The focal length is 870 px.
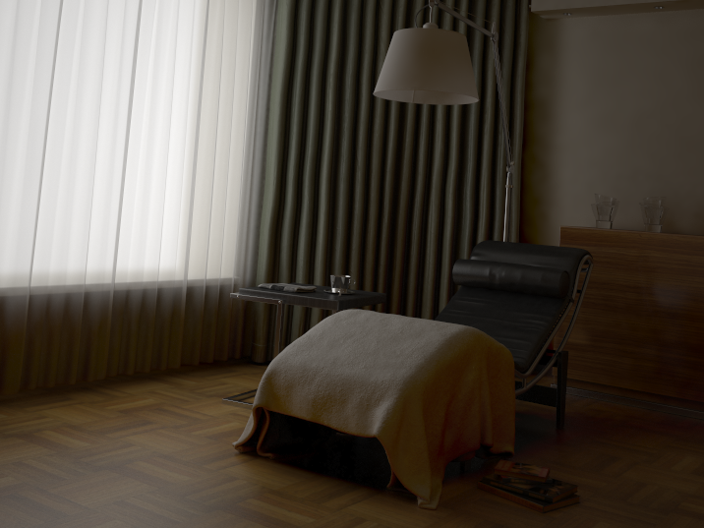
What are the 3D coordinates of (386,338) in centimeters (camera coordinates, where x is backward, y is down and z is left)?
(-324, 27, -13)

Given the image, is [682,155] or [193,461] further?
[682,155]

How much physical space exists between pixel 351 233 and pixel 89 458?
88.4 inches

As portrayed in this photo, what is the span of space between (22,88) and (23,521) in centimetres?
192

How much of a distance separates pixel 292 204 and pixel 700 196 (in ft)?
7.44

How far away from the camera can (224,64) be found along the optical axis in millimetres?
4657

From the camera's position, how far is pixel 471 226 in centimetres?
512

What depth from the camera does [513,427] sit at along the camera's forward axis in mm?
3489

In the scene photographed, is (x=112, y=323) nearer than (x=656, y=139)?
Yes

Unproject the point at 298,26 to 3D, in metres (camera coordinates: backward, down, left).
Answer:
(-4.87, -1.36, 0.31)

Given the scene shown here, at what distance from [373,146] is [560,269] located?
1.46 m

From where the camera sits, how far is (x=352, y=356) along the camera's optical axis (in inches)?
124

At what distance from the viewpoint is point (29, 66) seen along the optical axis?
12.2 ft

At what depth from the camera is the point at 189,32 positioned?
4.40 metres

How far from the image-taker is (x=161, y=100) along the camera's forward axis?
4320 millimetres

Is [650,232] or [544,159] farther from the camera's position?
[544,159]

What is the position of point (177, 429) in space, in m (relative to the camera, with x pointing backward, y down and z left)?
(-3.59, 0.65, 0.69)

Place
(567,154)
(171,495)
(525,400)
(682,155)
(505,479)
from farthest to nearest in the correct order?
(567,154) → (682,155) → (525,400) → (505,479) → (171,495)

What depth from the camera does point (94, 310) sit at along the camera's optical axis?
4115mm

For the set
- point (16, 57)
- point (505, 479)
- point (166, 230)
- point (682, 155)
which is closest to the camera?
point (505, 479)

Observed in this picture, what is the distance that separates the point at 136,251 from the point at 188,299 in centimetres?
47

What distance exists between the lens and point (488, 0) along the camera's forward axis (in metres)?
5.09

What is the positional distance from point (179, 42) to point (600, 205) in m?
2.42
